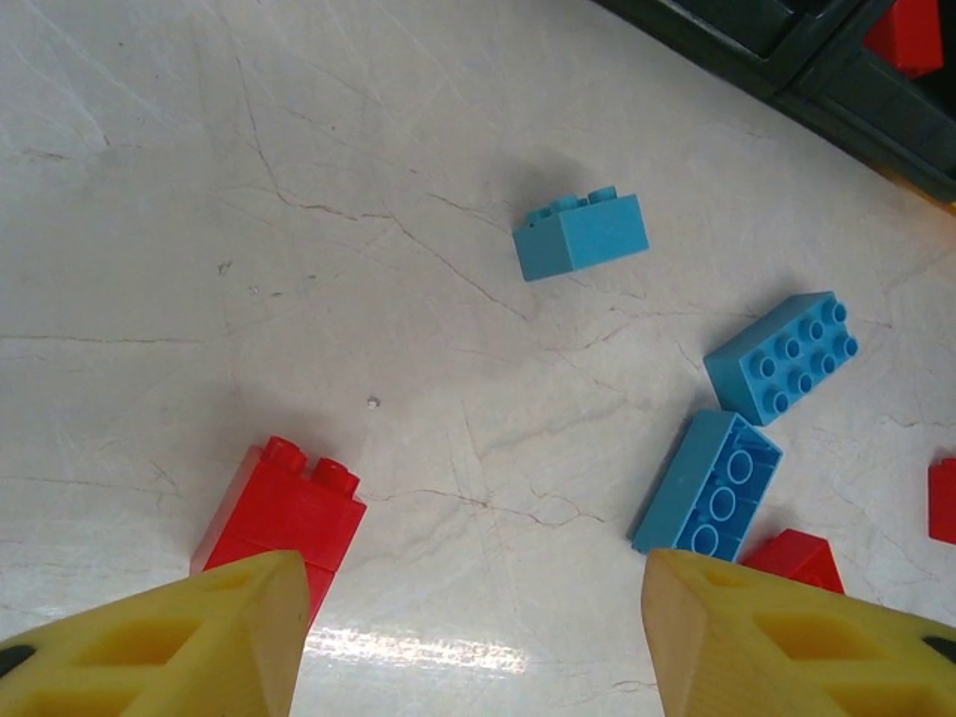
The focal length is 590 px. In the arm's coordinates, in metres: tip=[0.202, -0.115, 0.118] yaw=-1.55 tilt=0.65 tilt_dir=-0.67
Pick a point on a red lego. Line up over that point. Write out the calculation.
Red lego: at (284, 517)
Where the gripper would land: (356, 499)
Gap right in the image: about -0.019 m
Gap up in the image: about -0.004 m
Image right, in the arm's axes = (cos(yaw), sin(yaw)) = (cos(-1.55), sin(-1.55)) = (0.021, -1.000)
Image up, in the arm's axes = (-sin(yaw), cos(yaw)) = (1.000, 0.021)
Move = gap right * image right + gap up * image up = -0.019 * (0.021, -1.000) + (-0.004) * (1.000, 0.021) = (-0.004, 0.019) m
New position = tip + move = (0.202, -0.115) + (-0.004, 0.019) = (0.198, -0.096) m
Length of the move = sqrt((-0.004)^2 + 0.019^2) = 0.019 m
Lined up before moving (within 0.02 m)? 0.019 < 0.02, so yes
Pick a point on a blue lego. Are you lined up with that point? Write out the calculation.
Blue lego: at (707, 483)
Where the gripper would land: (356, 499)
Gap right in the image: about 0.142 m
Gap up in the image: about -0.010 m, ignoring height (the point only appears above the landing spot because of the viewpoint)
Image right, in the arm's axes = (cos(yaw), sin(yaw)) = (cos(-1.55), sin(-1.55)) = (0.021, -1.000)
Image up, in the arm's axes = (-sin(yaw), cos(yaw)) = (1.000, 0.021)
Move = gap right * image right + gap up * image up = 0.142 * (0.021, -1.000) + (-0.010) * (1.000, 0.021) = (-0.007, -0.142) m
New position = tip + move = (0.202, -0.115) + (-0.007, -0.142) = (0.195, -0.257) m
Length of the move = sqrt((-0.007)^2 + (-0.142)^2) = 0.142 m
Lined up (within 0.02 m)? 0.142 >= 0.02, so no
